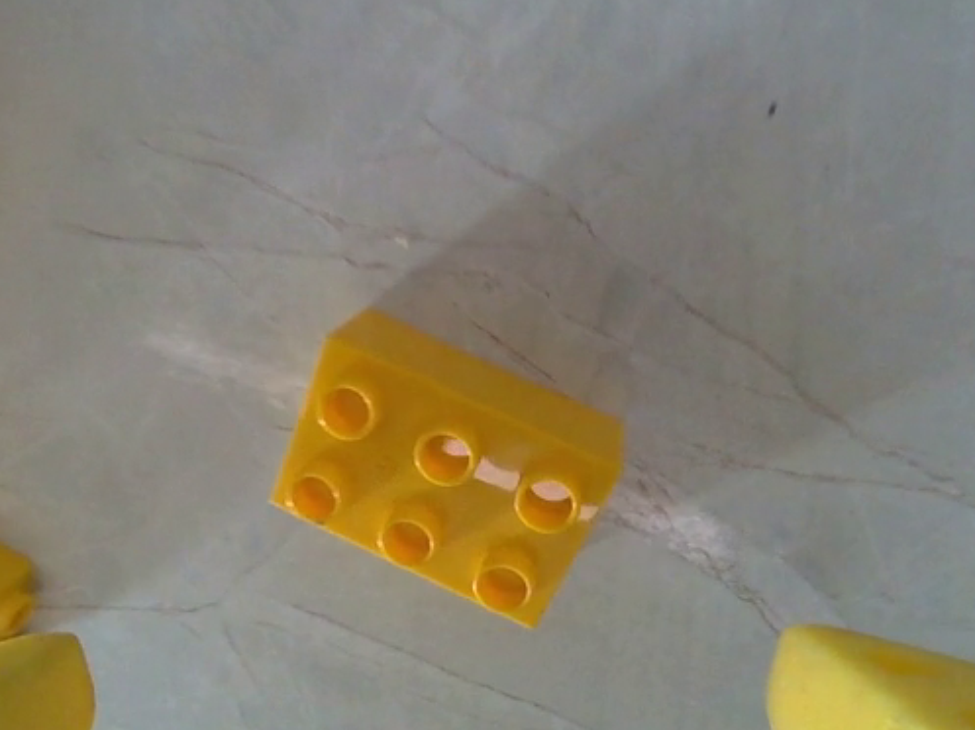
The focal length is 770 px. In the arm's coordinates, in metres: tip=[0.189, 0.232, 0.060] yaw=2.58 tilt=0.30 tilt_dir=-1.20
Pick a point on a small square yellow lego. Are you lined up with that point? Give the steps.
Small square yellow lego: at (460, 469)
Where the gripper would land: (469, 557)
Gap right in the picture: about -0.001 m
Gap up in the picture: about 0.016 m
Picture right, in the arm's axes = (cos(yaw), sin(yaw)) = (cos(2.58), sin(2.58)) = (-0.846, 0.533)
Picture up, in the arm's axes = (-sin(yaw), cos(yaw)) = (-0.533, -0.846)
Move = gap right * picture right + gap up * picture up = -0.001 * (-0.846, 0.533) + 0.016 * (-0.533, -0.846) = (-0.008, -0.014) m
Target = tip + move = (0.189, 0.232) + (-0.008, -0.014) = (0.181, 0.218) m
Distance to move = sqrt((-0.008)^2 + (-0.014)^2) = 0.016 m
Lined up (within 0.02 m)? 0.016 < 0.02, so yes
